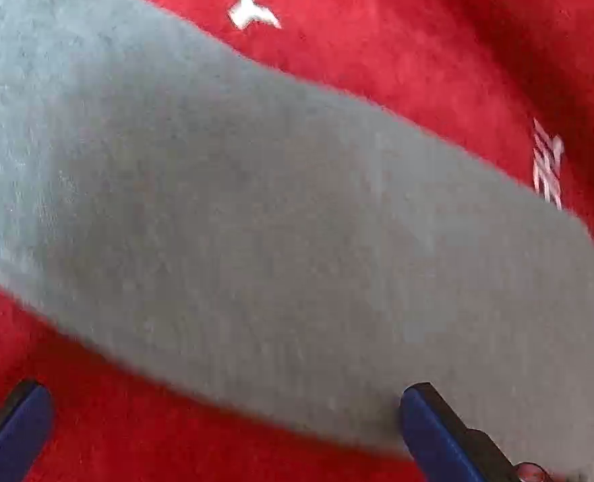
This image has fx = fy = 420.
- the point at 380,305 camera distance: 5.2 in
- measured depth of the point at 491,147: 7.6 in
- dist the point at 491,147 to the point at 91,446: 8.4 in
- distance from camera to the point at 164,166: 4.4 in
